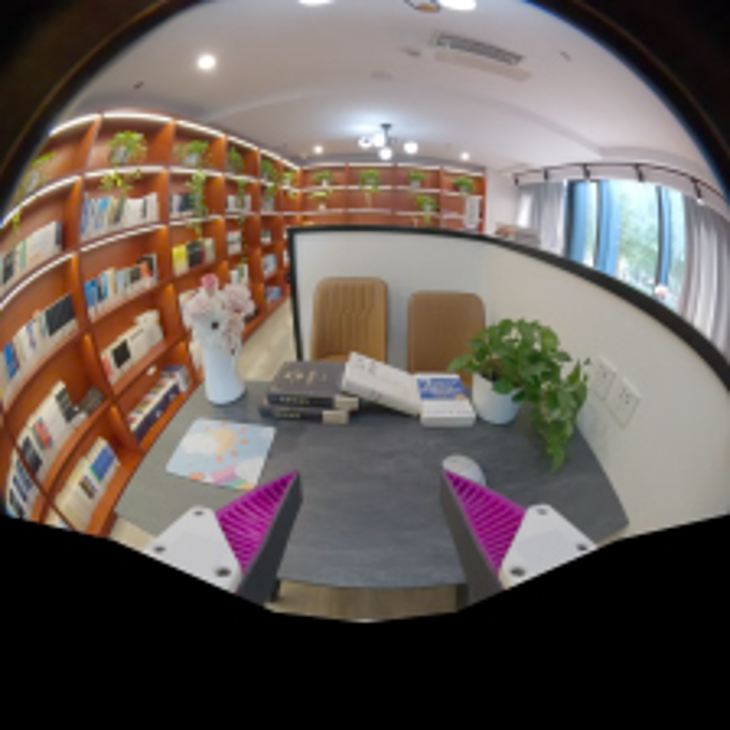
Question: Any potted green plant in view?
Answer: yes

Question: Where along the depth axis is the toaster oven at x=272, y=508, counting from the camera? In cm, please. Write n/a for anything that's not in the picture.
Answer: n/a

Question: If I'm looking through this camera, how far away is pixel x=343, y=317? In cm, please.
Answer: 155.1 centimetres from the camera.

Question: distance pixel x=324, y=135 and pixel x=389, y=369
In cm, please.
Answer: I get 340.8 centimetres.

